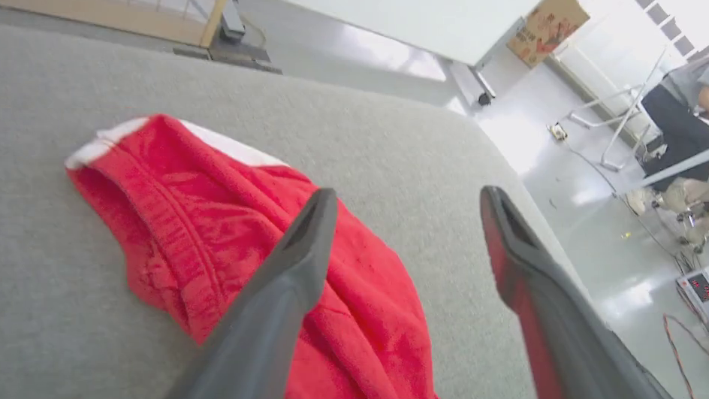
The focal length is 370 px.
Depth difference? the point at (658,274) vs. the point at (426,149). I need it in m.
Approx. 1.533 m.
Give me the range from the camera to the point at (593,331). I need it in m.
Approx. 0.062 m.
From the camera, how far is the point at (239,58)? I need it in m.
Approx. 0.883 m.
